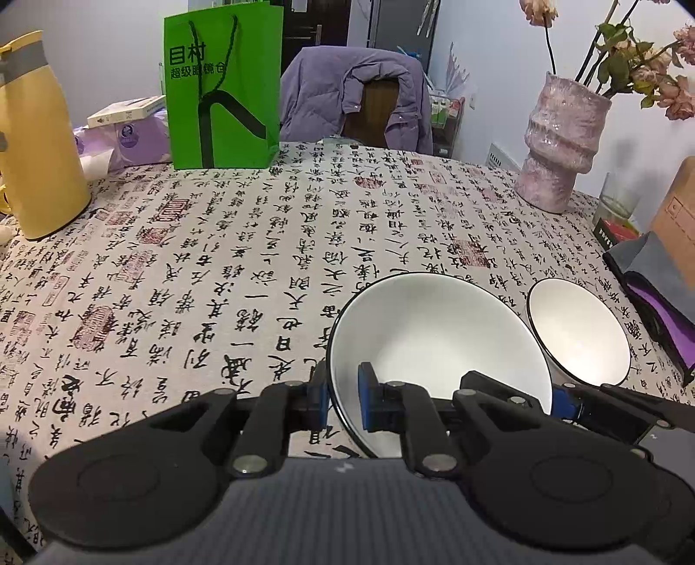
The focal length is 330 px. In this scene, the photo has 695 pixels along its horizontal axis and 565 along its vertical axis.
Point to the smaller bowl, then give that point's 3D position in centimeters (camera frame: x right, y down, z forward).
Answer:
[578,334], at (22.7, 4.4, 25.6)

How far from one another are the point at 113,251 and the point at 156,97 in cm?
35.0

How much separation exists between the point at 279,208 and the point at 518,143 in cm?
124.1

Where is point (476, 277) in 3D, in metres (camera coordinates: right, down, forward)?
(0.147, -0.013, 0.345)

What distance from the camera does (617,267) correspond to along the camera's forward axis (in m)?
0.363

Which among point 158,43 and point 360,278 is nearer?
point 360,278

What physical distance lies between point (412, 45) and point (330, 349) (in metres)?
3.130

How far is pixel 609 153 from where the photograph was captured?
622 millimetres

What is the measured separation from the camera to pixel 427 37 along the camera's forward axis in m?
2.201

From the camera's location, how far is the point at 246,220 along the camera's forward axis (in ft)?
1.259

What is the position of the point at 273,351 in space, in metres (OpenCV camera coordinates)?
(-0.058, 0.050, 0.254)

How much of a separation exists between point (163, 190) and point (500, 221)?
0.514m

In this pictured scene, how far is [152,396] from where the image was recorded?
210 millimetres

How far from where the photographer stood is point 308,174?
0.491 m

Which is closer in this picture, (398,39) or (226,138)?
(226,138)

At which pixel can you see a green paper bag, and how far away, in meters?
(222, 87), 0.398 meters

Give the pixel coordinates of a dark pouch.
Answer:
(651,295)

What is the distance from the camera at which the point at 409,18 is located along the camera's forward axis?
2.079m

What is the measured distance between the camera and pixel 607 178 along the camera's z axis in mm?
450

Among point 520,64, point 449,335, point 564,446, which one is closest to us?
point 564,446
